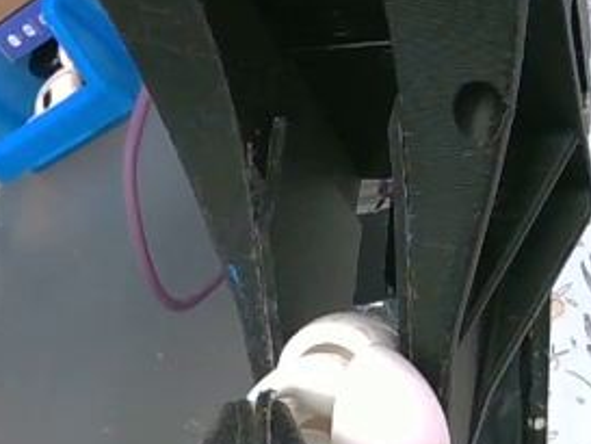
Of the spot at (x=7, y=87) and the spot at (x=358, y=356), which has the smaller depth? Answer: The spot at (x=358, y=356)
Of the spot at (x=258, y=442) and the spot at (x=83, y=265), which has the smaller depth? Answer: The spot at (x=258, y=442)
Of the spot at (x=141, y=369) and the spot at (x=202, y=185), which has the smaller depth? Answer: The spot at (x=202, y=185)
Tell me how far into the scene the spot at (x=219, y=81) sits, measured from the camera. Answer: Around 152 millimeters
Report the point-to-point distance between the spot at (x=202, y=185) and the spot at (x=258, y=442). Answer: Around 60 millimeters
